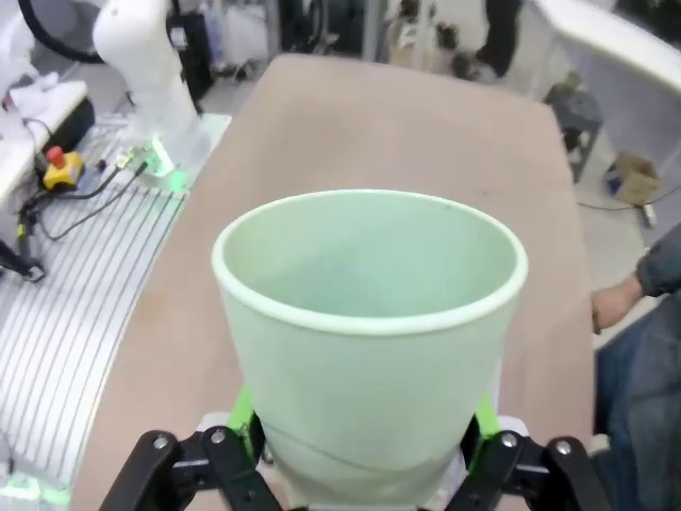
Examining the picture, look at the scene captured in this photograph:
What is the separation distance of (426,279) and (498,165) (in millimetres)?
510

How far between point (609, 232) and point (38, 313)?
7.101 feet

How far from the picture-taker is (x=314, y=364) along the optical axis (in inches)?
3.13

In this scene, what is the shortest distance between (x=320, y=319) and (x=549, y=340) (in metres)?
0.45

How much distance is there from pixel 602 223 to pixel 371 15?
64.10 inches

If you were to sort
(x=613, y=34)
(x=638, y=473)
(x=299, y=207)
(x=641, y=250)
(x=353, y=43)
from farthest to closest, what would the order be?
(x=353, y=43)
(x=641, y=250)
(x=613, y=34)
(x=638, y=473)
(x=299, y=207)

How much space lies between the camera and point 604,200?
66.18 inches

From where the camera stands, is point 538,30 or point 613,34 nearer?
point 613,34

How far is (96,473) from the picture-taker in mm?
337

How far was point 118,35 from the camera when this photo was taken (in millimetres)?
424

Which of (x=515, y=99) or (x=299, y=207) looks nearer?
(x=299, y=207)

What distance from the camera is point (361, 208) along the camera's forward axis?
0.15 meters

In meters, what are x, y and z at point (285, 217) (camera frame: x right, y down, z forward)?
(-0.020, -0.017, 0.136)

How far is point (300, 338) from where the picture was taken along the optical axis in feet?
0.25

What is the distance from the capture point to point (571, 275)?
477mm

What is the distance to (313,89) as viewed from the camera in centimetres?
66.4

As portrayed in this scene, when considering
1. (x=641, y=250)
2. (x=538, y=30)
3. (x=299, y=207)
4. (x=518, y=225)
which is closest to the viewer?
(x=299, y=207)

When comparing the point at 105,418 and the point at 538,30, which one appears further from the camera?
the point at 538,30

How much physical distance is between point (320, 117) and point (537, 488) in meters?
0.62

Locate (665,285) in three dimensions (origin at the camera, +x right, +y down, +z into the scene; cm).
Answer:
(45.5, 3.0, 40.6)

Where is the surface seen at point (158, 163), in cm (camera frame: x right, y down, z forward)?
(-36.5, -20.1, 69.4)

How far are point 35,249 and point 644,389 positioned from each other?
1057 mm

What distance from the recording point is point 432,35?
6.961 ft
